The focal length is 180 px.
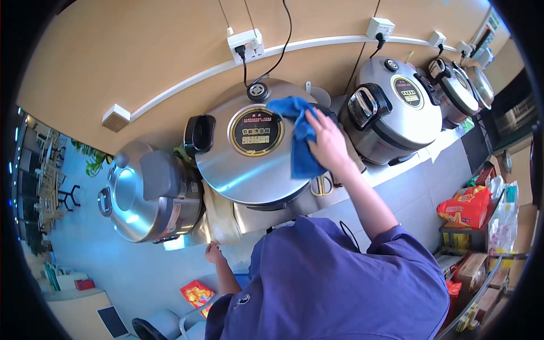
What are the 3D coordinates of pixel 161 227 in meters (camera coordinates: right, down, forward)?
(-0.395, 0.211, 0.474)

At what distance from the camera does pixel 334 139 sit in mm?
385

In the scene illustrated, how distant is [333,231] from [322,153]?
223mm

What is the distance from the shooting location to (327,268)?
0.23 metres

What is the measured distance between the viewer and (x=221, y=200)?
0.72 metres

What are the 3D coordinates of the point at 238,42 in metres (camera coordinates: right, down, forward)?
(-0.097, -0.311, 0.353)

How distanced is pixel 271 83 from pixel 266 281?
1.823ft

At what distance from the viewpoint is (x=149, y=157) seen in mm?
465

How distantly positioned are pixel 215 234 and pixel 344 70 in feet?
3.03

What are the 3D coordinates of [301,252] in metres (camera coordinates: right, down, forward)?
(0.050, 0.175, 0.320)

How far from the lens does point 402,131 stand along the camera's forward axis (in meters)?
0.52

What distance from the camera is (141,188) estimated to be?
439 mm

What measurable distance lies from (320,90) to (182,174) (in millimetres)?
642

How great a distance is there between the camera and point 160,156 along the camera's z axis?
47.8 centimetres

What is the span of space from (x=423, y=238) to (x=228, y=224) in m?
1.88

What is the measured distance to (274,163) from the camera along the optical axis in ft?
2.41

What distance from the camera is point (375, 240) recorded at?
0.35m
